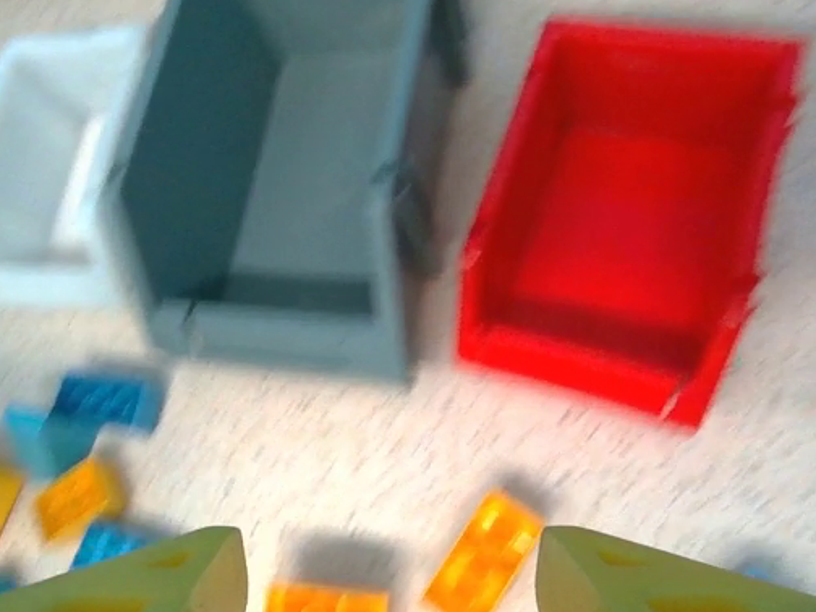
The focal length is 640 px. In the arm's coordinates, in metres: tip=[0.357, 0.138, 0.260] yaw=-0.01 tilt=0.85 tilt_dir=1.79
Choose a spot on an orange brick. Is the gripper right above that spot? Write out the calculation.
Orange brick: pixel (496, 543)
Where the gripper would land: (511, 561)
Error right in the image ≈ -0.006 m
Error up in the image ≈ 0.008 m
Image right, in the arm's axes = (cos(yaw), sin(yaw)) = (cos(-0.01), sin(-0.01)) = (1.000, -0.010)
Image up, in the arm's axes = (-sin(yaw), cos(yaw)) = (0.010, 1.000)
Move = error right * image right + error up * image up = -0.006 * (1.000, -0.010) + 0.008 * (0.010, 1.000) = (-0.006, 0.008) m
Goal = tip + move = (0.357, 0.138) + (-0.006, 0.008) = (0.351, 0.146) m
Distance to move = sqrt((-0.006)^2 + 0.008^2) = 0.010 m
Lined up (within 0.02 m)? 0.010 < 0.02, so yes
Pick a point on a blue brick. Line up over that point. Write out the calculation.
Blue brick: pixel (52, 444)
Where the gripper would land: (511, 561)
Error right in the image ≈ -0.262 m
Error up in the image ≈ 0.065 m
Image right, in the arm's axes = (cos(yaw), sin(yaw)) = (cos(-0.01), sin(-0.01)) = (1.000, -0.010)
Image up, in the arm's axes = (-sin(yaw), cos(yaw)) = (0.010, 1.000)
Move = error right * image right + error up * image up = -0.262 * (1.000, -0.010) + 0.065 * (0.010, 1.000) = (-0.261, 0.068) m
Goal = tip + move = (0.357, 0.138) + (-0.261, 0.068) = (0.096, 0.206) m
Distance to move = sqrt((-0.261)^2 + 0.068^2) = 0.270 m
Lined up already (within 0.02 m)? 0.270 >= 0.02, so no
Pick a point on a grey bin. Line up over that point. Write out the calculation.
Grey bin: pixel (272, 177)
Where the gripper would land: (511, 561)
Error right in the image ≈ -0.141 m
Error up in the image ≈ 0.246 m
Image right, in the arm's axes = (cos(yaw), sin(yaw)) = (cos(-0.01), sin(-0.01)) = (1.000, -0.010)
Image up, in the arm's axes = (-sin(yaw), cos(yaw)) = (0.010, 1.000)
Move = error right * image right + error up * image up = -0.141 * (1.000, -0.010) + 0.246 * (0.010, 1.000) = (-0.139, 0.247) m
Goal = tip + move = (0.357, 0.138) + (-0.139, 0.247) = (0.218, 0.385) m
Distance to move = sqrt((-0.139)^2 + 0.247^2) = 0.283 m
Lined up already (within 0.02 m)? 0.283 >= 0.02, so no
